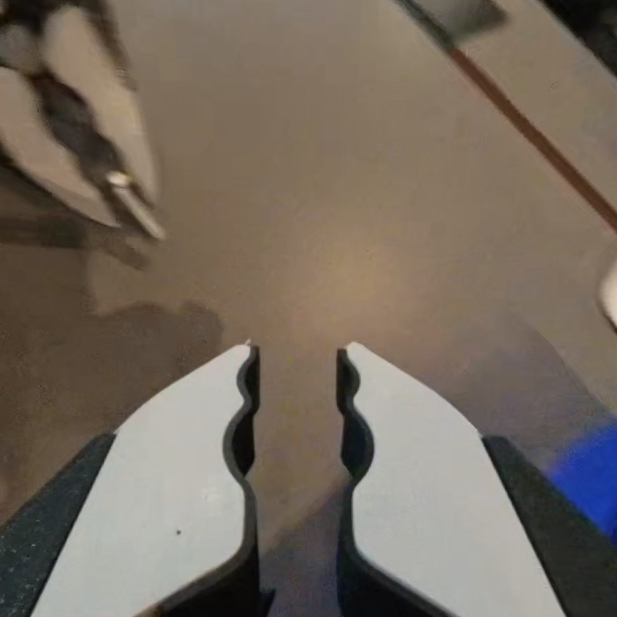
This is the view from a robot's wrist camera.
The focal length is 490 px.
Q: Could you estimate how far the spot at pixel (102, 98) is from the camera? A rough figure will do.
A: I'd say 0.27m.
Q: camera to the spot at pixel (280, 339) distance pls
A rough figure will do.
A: Its depth is about 0.30m.
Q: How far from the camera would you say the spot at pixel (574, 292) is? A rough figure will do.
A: Roughly 0.39m from the viewpoint.
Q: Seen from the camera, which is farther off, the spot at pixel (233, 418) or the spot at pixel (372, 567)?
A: Farther: the spot at pixel (233, 418)
